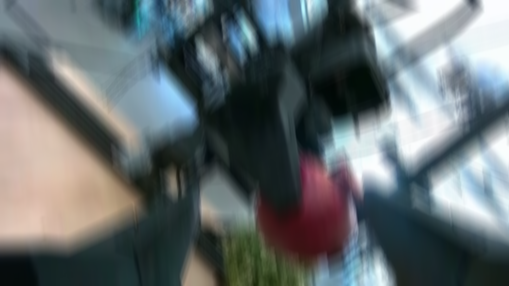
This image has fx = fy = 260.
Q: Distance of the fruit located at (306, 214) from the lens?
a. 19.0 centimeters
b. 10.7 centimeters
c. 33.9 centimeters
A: b
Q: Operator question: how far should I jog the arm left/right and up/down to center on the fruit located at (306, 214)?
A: right by 1.1 centimeters, down by 0.8 centimeters
